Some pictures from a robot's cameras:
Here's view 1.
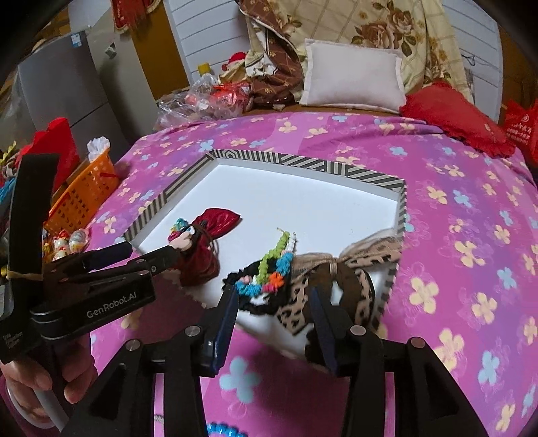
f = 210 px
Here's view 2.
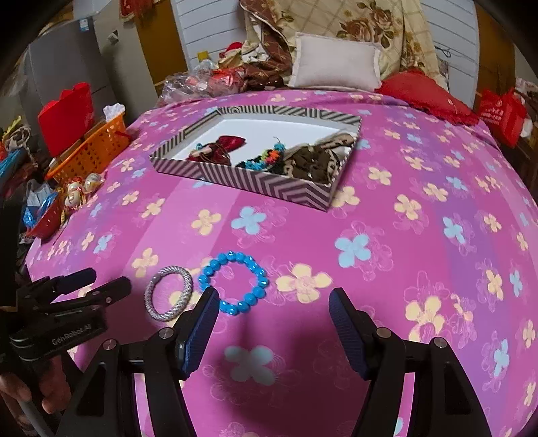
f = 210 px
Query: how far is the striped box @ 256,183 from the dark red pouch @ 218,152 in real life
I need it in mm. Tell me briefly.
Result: approx 126 mm
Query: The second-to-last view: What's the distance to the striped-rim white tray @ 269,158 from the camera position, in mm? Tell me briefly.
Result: 305 mm.
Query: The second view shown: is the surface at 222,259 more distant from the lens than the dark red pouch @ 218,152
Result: no
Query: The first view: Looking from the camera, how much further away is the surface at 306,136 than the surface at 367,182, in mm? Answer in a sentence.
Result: It's 145 mm deeper.
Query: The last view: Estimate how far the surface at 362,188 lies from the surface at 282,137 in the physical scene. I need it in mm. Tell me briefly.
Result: Close to 179 mm.
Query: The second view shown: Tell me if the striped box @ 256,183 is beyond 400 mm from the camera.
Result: no
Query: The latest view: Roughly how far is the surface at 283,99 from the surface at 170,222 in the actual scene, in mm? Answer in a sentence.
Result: The distance is about 485 mm.
